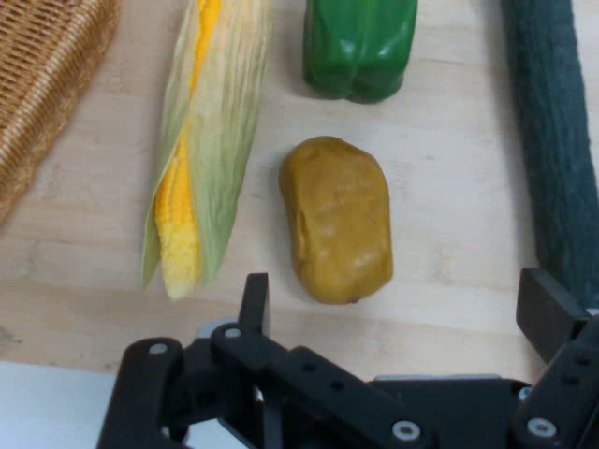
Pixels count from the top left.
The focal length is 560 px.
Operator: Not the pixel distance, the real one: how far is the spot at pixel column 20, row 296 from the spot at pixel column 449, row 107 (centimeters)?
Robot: ~27.6 centimetres.
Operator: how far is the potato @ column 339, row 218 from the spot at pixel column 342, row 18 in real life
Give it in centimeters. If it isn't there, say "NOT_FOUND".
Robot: ~11.0 centimetres.
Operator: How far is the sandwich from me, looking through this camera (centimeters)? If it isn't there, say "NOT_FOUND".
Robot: NOT_FOUND
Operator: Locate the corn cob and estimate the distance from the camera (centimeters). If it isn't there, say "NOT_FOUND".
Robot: column 202, row 130, 29.6 centimetres
